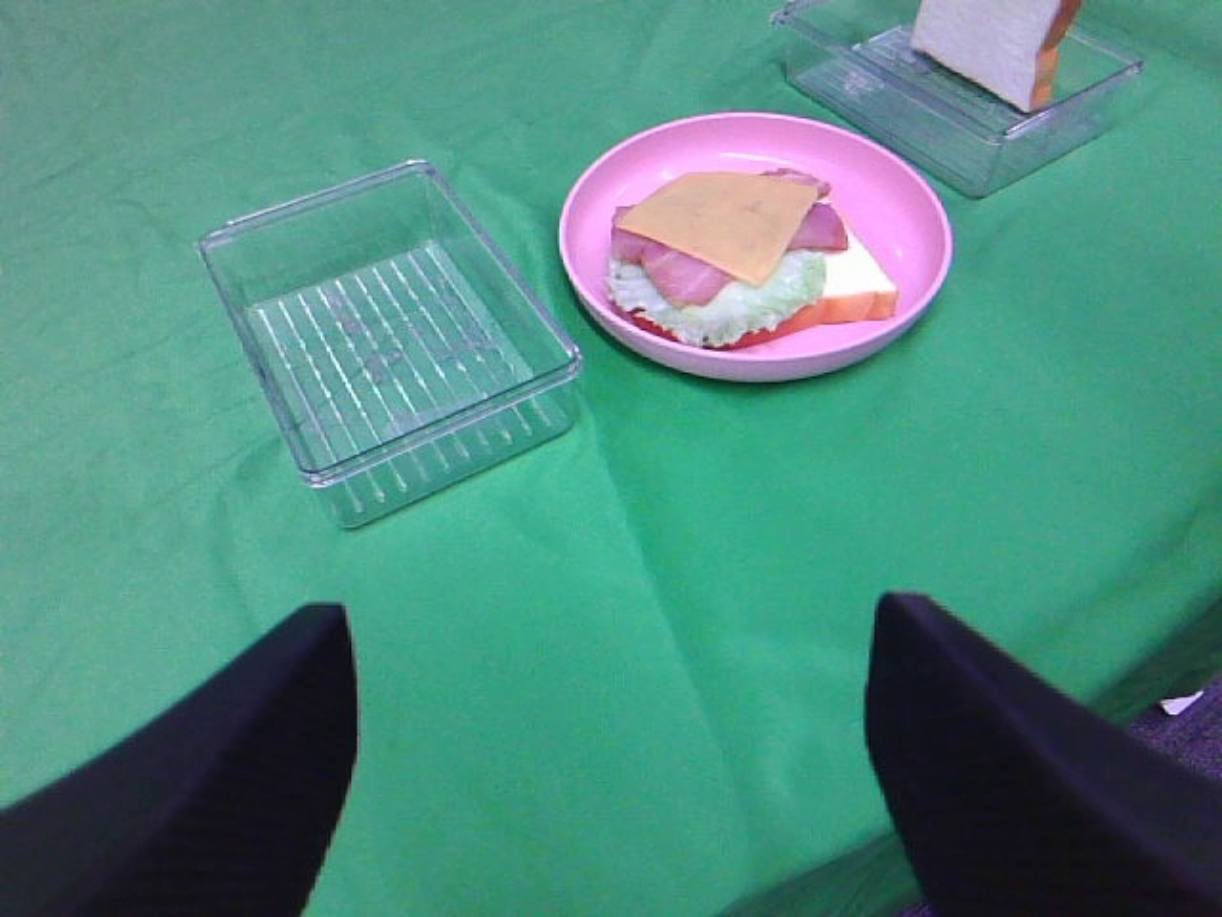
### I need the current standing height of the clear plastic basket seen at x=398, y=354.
1.9 inches.

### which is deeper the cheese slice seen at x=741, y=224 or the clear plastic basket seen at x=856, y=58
The clear plastic basket.

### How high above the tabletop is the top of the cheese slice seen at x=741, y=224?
1.8 inches.

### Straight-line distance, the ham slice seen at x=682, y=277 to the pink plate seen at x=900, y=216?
5.7 inches.

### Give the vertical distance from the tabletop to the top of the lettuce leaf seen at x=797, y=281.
1.1 inches.

